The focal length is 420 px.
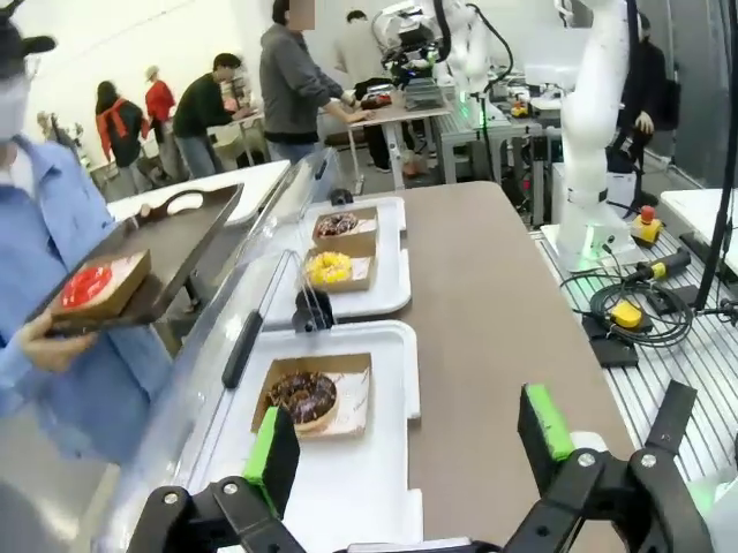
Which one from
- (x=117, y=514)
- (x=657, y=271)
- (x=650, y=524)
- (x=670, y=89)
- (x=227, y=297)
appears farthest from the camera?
(x=670, y=89)

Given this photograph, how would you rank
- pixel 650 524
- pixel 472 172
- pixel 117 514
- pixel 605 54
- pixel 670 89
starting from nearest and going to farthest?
pixel 650 524 → pixel 117 514 → pixel 605 54 → pixel 670 89 → pixel 472 172

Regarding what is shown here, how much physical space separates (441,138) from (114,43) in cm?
456.2

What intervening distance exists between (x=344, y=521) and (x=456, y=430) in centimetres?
16.9

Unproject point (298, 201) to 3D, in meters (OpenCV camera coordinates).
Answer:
(-0.112, -0.130, 0.654)

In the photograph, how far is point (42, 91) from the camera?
13.691ft

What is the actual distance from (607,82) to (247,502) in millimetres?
940

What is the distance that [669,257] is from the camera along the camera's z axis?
825mm

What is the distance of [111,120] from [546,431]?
451.3cm

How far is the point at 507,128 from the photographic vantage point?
2117 mm

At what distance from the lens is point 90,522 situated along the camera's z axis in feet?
3.931

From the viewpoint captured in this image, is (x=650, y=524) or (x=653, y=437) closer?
(x=650, y=524)

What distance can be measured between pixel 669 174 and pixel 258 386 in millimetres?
4047

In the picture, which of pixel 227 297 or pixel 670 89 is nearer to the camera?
pixel 227 297

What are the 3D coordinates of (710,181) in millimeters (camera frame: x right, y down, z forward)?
(2927, -864, 2642)

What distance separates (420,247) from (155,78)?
4.605m

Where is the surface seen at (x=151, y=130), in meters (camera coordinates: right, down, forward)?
(-2.397, -1.677, 3.993)

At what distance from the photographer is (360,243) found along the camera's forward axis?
846 millimetres

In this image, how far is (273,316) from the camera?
683mm

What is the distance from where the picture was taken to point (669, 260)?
81.2 cm

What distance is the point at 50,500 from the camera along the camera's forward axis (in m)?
1.277

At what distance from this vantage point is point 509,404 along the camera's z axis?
48.2cm

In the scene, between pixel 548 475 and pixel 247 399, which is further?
pixel 247 399
